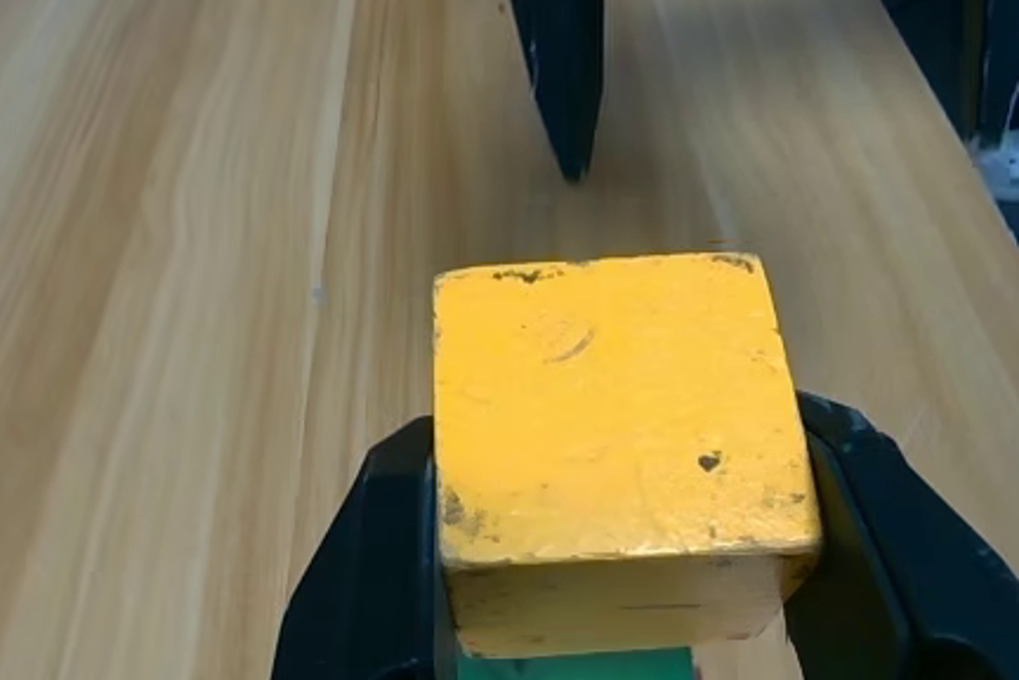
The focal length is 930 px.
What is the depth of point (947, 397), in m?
0.26
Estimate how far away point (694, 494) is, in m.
0.10
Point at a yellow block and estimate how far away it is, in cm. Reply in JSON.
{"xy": [630, 499], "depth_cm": 10.0}
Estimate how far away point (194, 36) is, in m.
0.44
